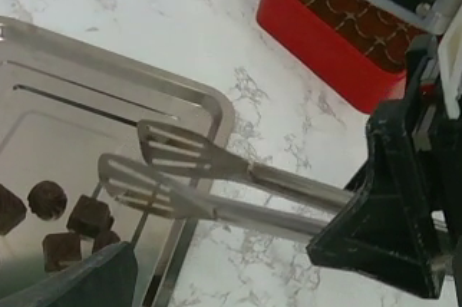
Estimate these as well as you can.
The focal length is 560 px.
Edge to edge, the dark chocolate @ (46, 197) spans 1.2 in.
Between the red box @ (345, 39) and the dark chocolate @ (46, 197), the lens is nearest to the dark chocolate.
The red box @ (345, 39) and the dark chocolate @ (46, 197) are 12.3 in apart.
